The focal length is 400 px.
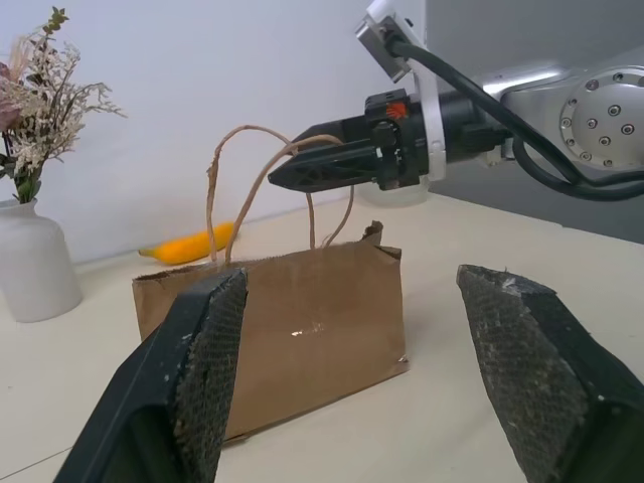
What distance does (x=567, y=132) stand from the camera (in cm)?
21.6

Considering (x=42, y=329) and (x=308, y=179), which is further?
(x=42, y=329)

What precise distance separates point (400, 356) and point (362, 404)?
52mm

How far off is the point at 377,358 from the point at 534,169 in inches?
7.31

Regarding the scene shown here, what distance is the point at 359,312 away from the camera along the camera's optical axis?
30.6 cm

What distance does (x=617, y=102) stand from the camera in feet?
0.65

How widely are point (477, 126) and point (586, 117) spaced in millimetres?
54

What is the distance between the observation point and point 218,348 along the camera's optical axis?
77 mm

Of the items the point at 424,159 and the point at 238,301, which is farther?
the point at 424,159

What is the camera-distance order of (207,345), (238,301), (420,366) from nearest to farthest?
(207,345)
(238,301)
(420,366)

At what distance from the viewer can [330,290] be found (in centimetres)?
29.1

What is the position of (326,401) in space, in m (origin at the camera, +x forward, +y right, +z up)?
(0.313, 0.003, -0.125)

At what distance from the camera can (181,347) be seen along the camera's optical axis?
65 mm

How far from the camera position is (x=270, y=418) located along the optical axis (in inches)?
11.58

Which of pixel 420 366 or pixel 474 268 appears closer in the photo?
pixel 474 268

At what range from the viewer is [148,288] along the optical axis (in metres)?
0.24

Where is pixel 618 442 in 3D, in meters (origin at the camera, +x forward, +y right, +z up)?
(0.058, 0.043, -0.029)

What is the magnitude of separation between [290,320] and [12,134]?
38.5cm

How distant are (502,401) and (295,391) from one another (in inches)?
9.38

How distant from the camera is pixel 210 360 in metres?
0.07

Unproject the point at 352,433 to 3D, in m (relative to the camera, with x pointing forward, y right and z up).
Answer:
(0.287, 0.022, -0.137)

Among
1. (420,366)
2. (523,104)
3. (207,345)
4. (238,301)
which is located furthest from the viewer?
(420,366)

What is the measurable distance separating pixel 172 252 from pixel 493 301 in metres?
0.59
